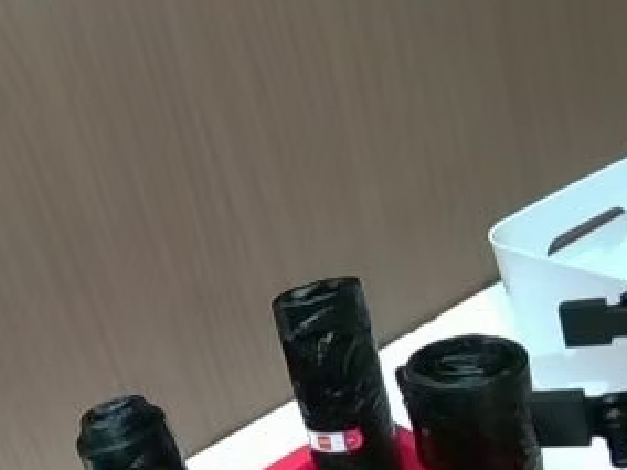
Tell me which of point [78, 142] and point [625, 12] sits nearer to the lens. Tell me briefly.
Point [78, 142] is closest.
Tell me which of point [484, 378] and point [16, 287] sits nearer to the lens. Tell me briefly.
Point [484, 378] is closest.
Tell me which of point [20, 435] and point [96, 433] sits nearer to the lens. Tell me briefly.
Point [96, 433] is closest.
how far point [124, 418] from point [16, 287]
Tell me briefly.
Looks like 19.6 cm.
